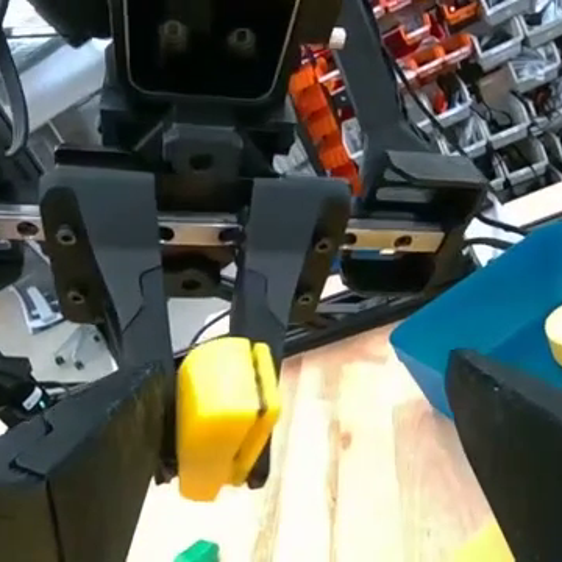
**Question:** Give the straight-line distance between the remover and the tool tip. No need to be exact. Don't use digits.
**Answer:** two centimetres

